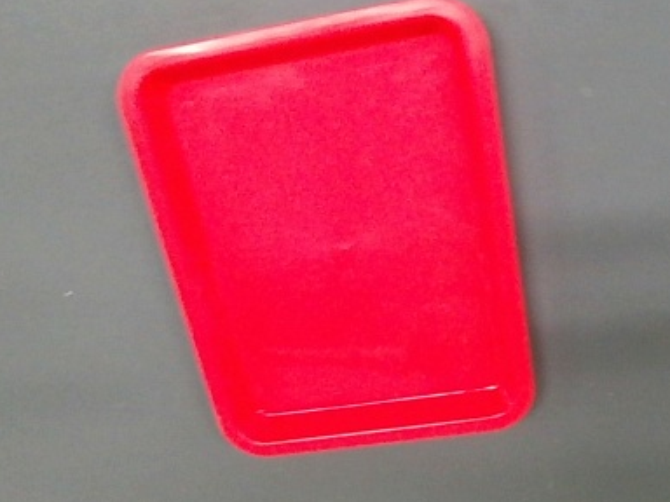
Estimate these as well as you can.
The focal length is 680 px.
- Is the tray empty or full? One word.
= Empty
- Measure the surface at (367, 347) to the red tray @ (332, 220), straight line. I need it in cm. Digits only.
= 11.1
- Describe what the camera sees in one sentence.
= An empty red rectangular tray with rounded corners and a raised rim sits slightly tilted on a plain grey surface.
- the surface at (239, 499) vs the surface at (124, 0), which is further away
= surface at (239, 499)
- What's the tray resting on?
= a plain grey surface
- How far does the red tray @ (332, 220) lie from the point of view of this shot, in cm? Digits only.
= 53.7
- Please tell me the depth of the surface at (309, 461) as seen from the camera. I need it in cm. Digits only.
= 60.3
